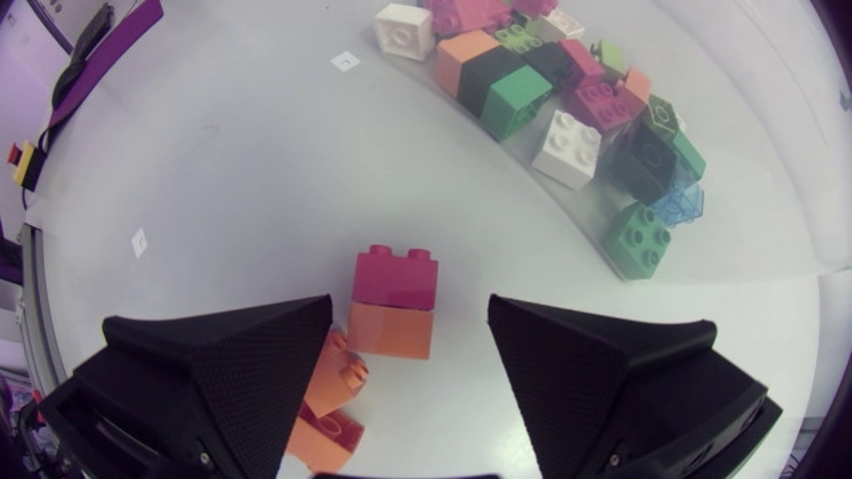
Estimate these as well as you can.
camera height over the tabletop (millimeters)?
~146 millimeters
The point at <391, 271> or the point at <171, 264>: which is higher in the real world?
the point at <391, 271>
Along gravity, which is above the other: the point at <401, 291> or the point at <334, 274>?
the point at <401, 291>
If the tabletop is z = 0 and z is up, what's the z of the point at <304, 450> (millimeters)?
~31 millimeters
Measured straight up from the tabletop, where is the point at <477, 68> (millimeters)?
~42 millimeters
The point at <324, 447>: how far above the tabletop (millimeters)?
~31 millimeters
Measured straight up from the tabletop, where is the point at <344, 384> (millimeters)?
~31 millimeters
